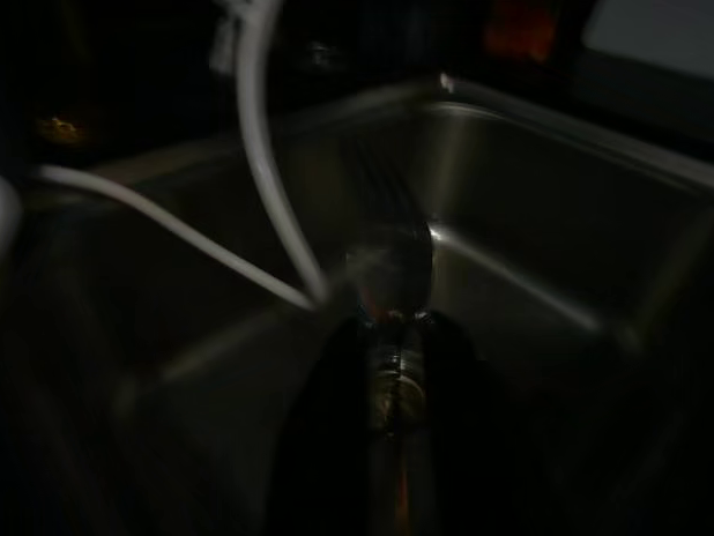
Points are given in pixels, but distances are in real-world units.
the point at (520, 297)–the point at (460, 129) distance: 8 inches
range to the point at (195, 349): 18 inches
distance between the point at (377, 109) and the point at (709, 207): 13 inches
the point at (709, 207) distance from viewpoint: 16 inches
